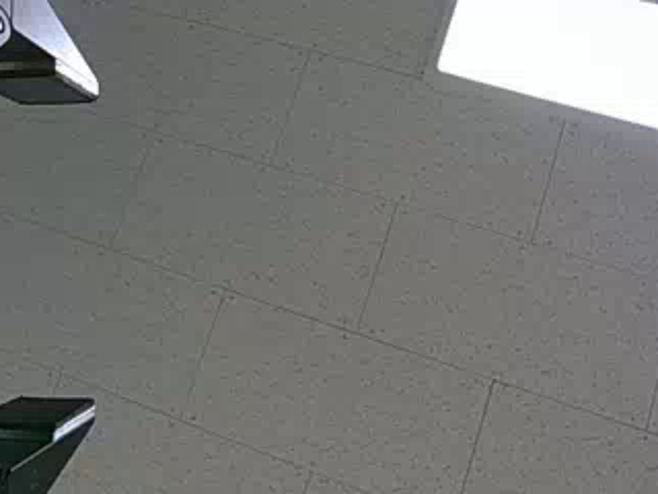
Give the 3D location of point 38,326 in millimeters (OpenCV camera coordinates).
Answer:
(-659, 180, 962)

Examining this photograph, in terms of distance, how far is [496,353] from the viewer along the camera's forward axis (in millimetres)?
922

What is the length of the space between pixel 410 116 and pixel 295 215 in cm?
34.0

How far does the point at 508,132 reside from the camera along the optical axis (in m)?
0.994

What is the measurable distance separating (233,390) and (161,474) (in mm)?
230

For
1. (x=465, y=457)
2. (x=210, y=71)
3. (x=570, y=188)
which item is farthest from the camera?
(x=210, y=71)

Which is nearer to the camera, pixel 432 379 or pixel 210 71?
pixel 432 379

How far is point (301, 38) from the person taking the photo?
1049 millimetres

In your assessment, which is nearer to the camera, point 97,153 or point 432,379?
point 432,379

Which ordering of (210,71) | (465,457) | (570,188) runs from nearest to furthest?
(465,457)
(570,188)
(210,71)

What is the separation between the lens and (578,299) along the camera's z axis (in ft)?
3.064

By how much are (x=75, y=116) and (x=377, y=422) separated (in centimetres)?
99.1

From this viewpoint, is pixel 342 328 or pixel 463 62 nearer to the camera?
pixel 342 328

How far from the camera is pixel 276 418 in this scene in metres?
0.913

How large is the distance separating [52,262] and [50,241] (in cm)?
4.9

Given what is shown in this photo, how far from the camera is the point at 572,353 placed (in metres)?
0.918

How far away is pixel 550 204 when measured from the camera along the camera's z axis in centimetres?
96.7

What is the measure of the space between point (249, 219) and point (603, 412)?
821 millimetres

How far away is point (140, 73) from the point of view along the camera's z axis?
1.052 metres

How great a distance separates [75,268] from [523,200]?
1.004m

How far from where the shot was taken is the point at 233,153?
3.315 ft

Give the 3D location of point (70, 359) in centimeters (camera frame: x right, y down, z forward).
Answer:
(-57.3, 24.9, 94.7)

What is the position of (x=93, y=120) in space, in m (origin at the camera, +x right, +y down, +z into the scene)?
(-0.568, -0.305, 1.037)
